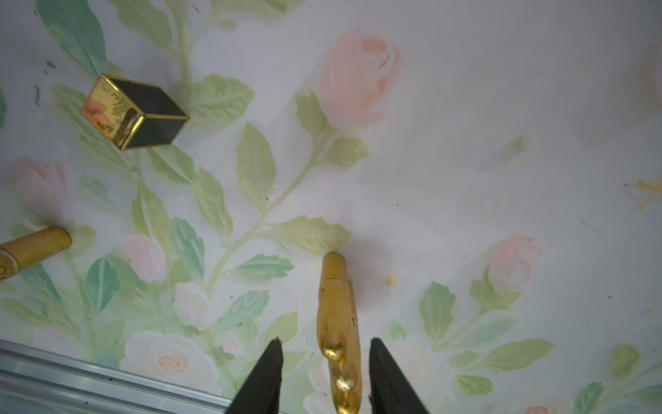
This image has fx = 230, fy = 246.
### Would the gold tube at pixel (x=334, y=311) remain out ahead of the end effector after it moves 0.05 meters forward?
Nope.

